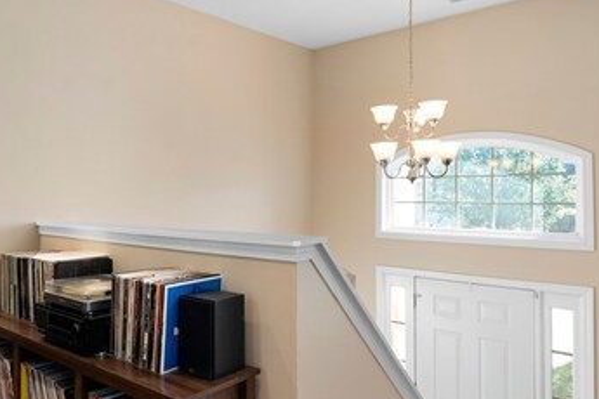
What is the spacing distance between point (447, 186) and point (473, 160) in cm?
32

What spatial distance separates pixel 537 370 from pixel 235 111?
127 inches

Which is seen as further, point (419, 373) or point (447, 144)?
point (419, 373)

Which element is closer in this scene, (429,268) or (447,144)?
(447,144)

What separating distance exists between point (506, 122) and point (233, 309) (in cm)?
351

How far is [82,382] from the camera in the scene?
1861 millimetres

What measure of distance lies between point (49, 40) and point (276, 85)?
8.34 ft

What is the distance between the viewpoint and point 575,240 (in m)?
4.31

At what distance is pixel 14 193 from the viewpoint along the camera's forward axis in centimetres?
281

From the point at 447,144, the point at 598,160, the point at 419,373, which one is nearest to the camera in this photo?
the point at 447,144

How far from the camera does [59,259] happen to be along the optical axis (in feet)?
7.57

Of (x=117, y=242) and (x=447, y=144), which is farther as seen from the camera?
(x=447, y=144)

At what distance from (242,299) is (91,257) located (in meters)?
0.97

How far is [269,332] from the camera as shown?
1.83 metres

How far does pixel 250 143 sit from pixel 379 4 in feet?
5.32

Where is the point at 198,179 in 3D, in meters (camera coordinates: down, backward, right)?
(-0.17, -4.33, -0.88)

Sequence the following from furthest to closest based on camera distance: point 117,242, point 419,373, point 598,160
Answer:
point 419,373
point 598,160
point 117,242

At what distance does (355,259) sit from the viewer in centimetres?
532

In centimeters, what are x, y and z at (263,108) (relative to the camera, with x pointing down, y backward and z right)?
(-90, -502, -38)

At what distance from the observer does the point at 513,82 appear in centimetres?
454

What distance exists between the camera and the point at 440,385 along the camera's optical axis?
192 inches

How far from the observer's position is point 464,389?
4.74 metres

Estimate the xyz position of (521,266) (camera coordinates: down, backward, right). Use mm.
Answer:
(525, -4482, 1705)
